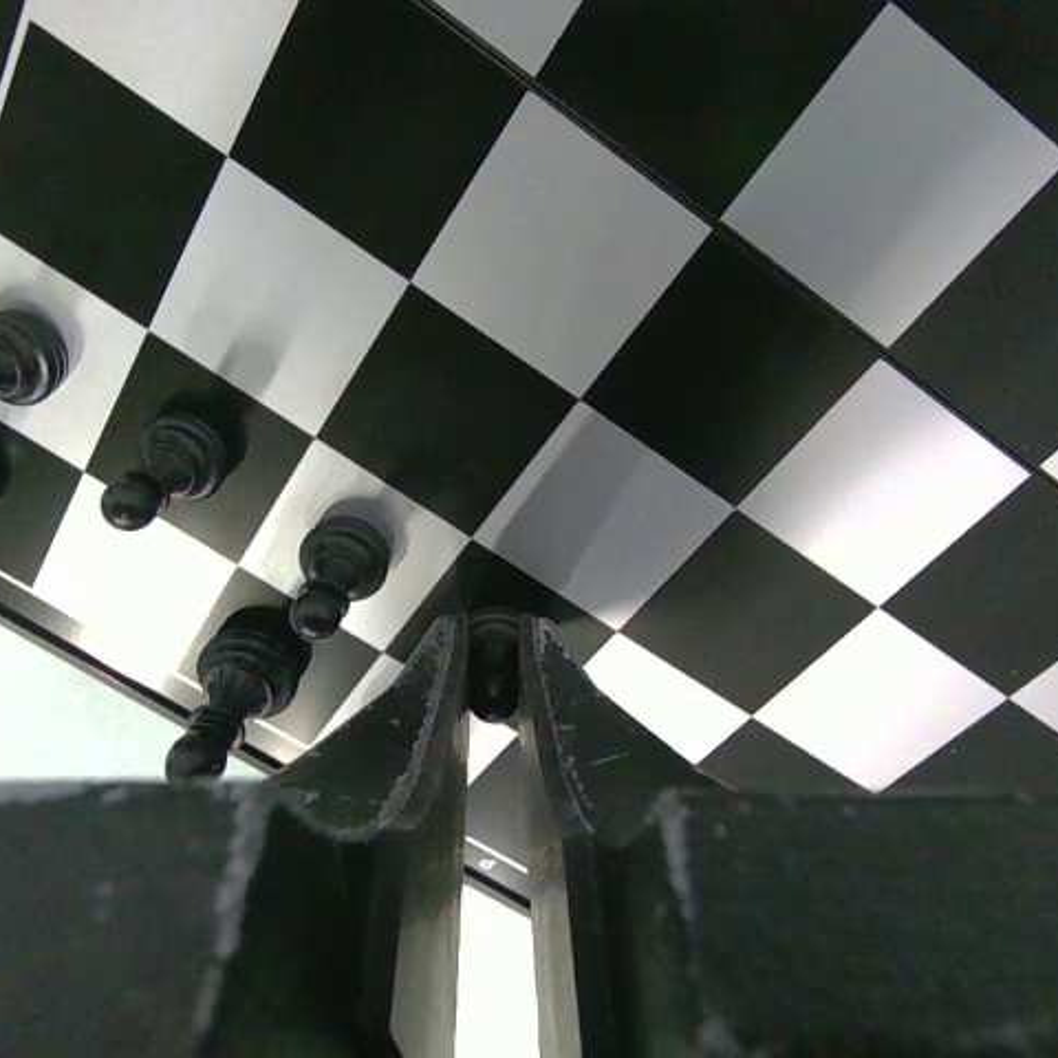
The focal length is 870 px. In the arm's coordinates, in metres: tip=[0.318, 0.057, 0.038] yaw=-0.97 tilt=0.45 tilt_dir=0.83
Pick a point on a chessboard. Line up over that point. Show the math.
Chessboard: at (743, 340)
Spot straight below the gripper: (494, 631)
Offset right in the image: about 0.037 m
Offset up in the image: about 0.050 m
Image right, in the arm's axes = (cos(yaw), sin(yaw)) = (cos(-0.97), sin(-0.97)) = (0.565, -0.825)
Image up, in the arm's axes = (-sin(yaw), cos(yaw)) = (0.825, 0.565)
Move = offset right * image right + offset up * image up = 0.037 * (0.565, -0.825) + 0.050 * (0.825, 0.565) = (0.062, -0.002) m
Target = tip + move = (0.318, 0.057) + (0.062, -0.002) = (0.380, 0.055) m
Length of the move = sqrt(0.062^2 + (-0.002)^2) = 0.062 m
Already lined up (within 0.02 m)? 0.062 >= 0.02, so no
